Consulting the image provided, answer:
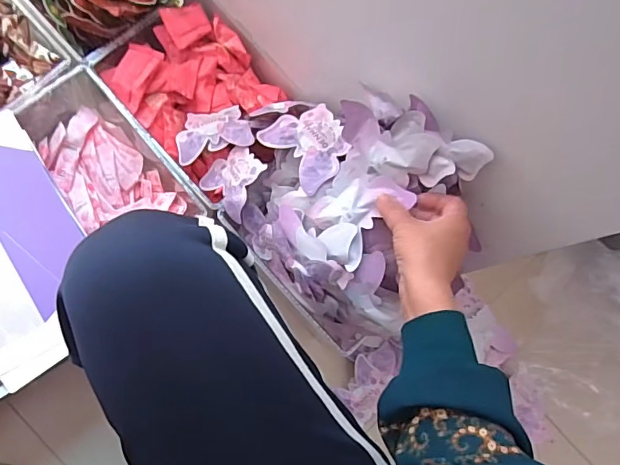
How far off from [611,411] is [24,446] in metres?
0.862

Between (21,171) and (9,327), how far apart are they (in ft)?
0.555

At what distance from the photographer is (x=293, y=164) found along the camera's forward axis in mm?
588

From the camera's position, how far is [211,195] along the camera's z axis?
2.044ft

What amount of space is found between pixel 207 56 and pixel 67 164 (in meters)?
0.241

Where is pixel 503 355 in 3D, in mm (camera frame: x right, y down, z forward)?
(308, 203, 797)

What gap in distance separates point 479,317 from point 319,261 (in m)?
0.380

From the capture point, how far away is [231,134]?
61.5 cm

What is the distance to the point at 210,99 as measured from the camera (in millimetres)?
661

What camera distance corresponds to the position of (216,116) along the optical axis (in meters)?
0.641

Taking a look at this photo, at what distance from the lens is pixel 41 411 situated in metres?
0.621

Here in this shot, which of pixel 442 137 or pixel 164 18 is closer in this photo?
pixel 442 137

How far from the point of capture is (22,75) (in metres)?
0.625

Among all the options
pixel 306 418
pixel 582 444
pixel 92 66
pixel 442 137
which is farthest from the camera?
pixel 582 444

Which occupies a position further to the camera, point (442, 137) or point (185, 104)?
point (185, 104)

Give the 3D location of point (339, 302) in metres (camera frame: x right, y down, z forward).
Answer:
(0.032, 0.086, 0.572)

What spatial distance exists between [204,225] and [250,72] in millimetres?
410

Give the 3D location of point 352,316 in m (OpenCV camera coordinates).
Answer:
(0.048, 0.104, 0.579)

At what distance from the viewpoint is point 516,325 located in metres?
0.838

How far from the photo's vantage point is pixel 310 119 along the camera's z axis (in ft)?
1.891

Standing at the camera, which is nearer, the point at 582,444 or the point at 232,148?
the point at 232,148

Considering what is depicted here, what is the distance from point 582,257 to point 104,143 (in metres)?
0.687

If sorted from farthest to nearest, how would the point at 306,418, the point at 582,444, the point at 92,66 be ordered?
the point at 582,444 → the point at 92,66 → the point at 306,418
